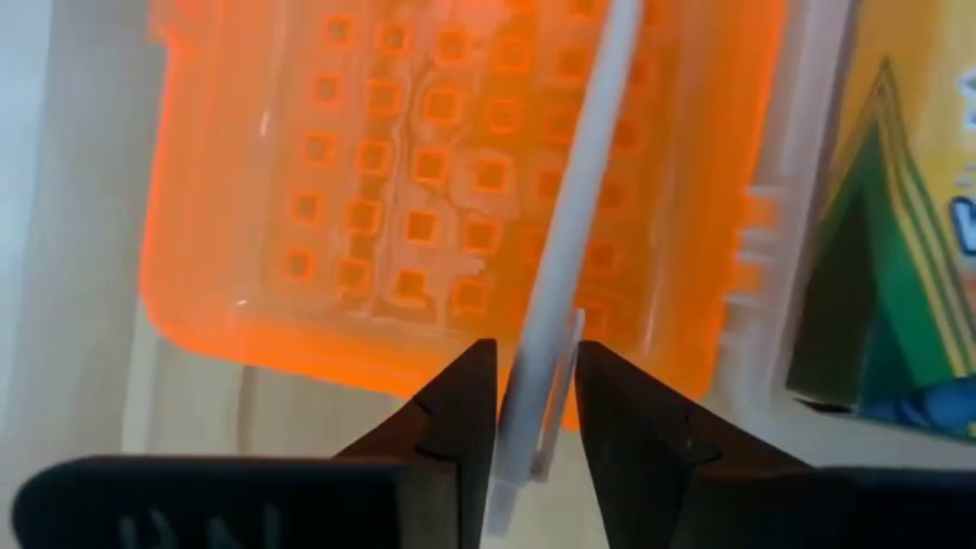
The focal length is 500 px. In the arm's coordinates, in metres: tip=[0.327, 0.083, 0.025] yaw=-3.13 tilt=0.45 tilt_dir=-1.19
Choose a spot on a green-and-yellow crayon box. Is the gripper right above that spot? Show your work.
Green-and-yellow crayon box: pixel (882, 365)
Where the gripper would land: (538, 365)
Offset right in the picture ~ 0.065 m
Offset up in the picture ~ 0.001 m
Picture right, in the arm's axes = (cos(yaw), sin(yaw)) = (cos(-3.13), sin(-3.13)) = (-1.000, -0.012)
Picture up, in the arm's axes = (-sin(yaw), cos(yaw)) = (0.012, -1.000)
Move = offset right * picture right + offset up * picture up = 0.065 * (-1.000, -0.012) + 0.001 * (0.012, -1.000) = (-0.065, -0.002) m
Goal = tip + move = (0.327, 0.083) + (-0.065, -0.002) = (0.262, 0.081) m
Distance to move = sqrt((-0.065)**2 + (-0.002)**2) = 0.065 m
Lined up (within 0.02 m)? 0.065 >= 0.02, so no
